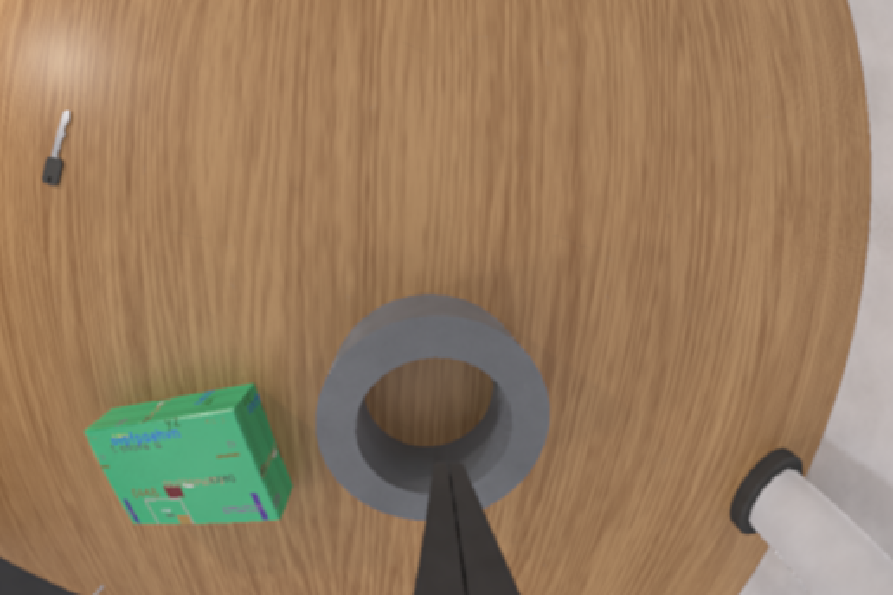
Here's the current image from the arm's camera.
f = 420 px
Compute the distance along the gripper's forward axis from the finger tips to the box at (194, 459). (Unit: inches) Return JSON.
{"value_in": 2.9}
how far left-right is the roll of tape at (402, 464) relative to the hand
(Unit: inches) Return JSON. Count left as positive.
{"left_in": 0.6}
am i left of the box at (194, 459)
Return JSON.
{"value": false}
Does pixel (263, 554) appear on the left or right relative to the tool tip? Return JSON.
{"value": "left"}
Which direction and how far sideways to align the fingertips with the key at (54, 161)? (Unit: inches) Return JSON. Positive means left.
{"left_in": 9.8}
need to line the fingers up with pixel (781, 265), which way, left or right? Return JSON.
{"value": "right"}
